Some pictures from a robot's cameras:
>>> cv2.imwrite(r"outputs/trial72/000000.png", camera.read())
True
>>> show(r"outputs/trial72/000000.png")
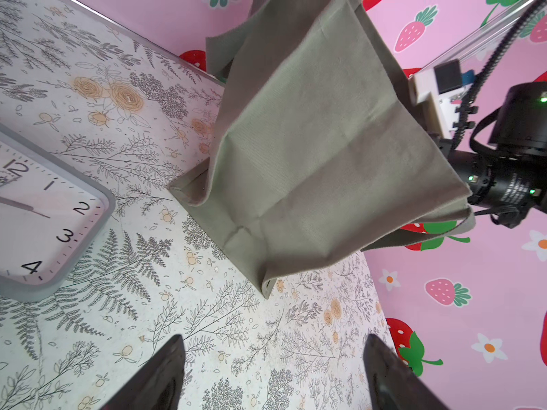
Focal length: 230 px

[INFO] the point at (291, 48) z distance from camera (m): 0.207
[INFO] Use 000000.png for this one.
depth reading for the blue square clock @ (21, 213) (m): 0.206
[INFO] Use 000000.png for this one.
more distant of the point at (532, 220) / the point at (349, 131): point at (532, 220)
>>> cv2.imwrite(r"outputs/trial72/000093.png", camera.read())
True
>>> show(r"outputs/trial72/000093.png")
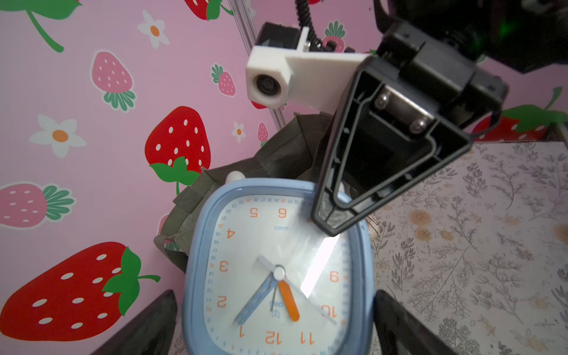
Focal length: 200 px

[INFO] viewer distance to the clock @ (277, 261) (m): 0.107
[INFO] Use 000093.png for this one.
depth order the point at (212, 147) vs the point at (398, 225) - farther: point at (212, 147)
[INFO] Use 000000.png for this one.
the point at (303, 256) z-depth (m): 0.289
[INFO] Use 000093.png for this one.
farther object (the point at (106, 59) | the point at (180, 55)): point at (180, 55)
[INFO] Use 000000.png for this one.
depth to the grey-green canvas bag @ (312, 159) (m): 0.247
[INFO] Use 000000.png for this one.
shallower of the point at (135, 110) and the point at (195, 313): point at (195, 313)
